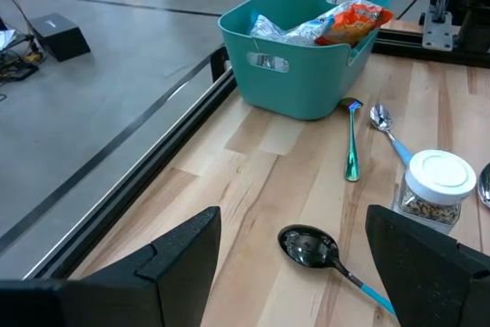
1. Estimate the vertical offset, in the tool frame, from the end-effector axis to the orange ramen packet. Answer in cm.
11.2 cm up
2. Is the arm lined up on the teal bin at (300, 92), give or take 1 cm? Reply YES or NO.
NO
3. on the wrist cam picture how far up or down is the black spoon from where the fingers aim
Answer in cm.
10.7 cm down
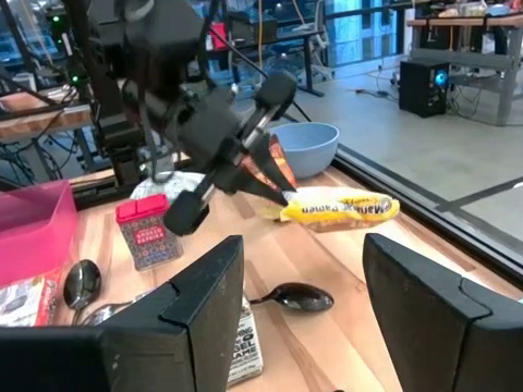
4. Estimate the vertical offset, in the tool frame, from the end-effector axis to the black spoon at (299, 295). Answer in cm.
17.5 cm down
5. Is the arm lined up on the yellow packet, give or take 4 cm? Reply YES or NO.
NO
